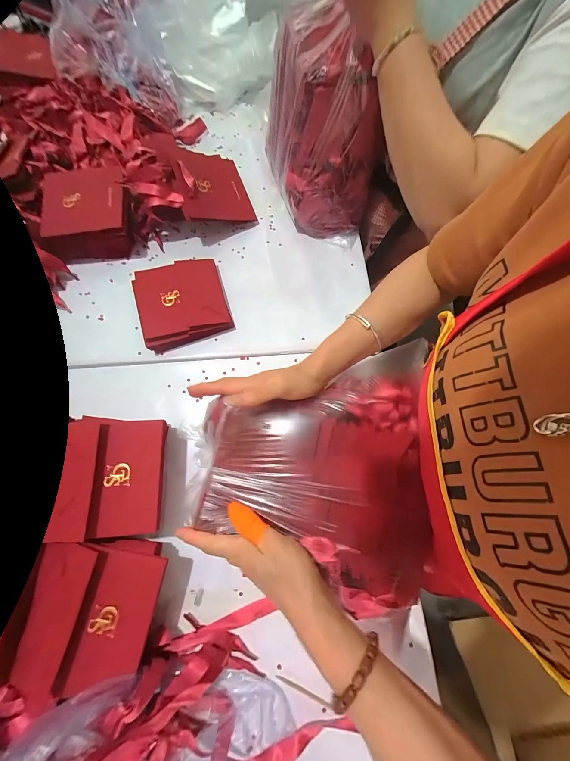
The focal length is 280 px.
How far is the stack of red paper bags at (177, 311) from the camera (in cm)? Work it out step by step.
Edge pixels: (138, 317), (225, 294)
Physical size ≈ 15.6 cm
Apparent size = sqrt((225 - 138)^2 + (317 - 294)^2) = 90 px
Depth = focal length * physical size / apparent size = 280 * 15.6 / 90 = 48.5 cm
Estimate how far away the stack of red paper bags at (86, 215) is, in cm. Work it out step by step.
Edge pixels: (87, 168), (87, 260)
Physical size ≈ 16.8 cm
Apparent size = 260 - 168 = 92 px
Depth = focal length * physical size / apparent size = 280 * 16.8 / 92 = 51.1 cm
